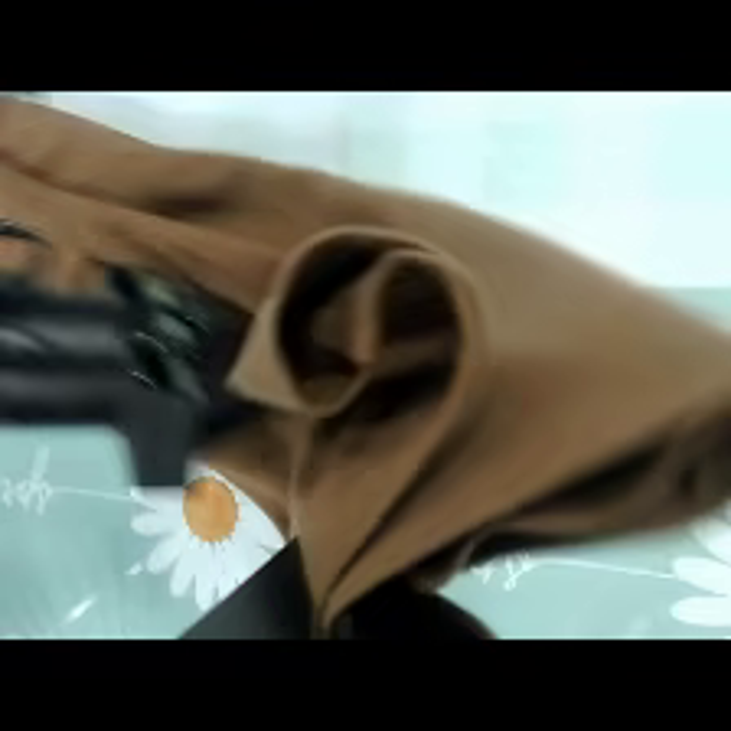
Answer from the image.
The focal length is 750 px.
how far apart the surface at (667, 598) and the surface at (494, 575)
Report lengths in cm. 8.2 cm
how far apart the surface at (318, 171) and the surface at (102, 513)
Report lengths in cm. 25.9 cm
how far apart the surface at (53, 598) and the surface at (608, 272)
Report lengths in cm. 40.9 cm
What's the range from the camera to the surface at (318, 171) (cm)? 40.9 cm
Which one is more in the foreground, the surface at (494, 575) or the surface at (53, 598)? the surface at (494, 575)
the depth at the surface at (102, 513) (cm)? 49.3 cm
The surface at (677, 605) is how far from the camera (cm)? 36.0 cm
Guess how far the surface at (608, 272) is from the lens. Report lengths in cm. 36.1 cm
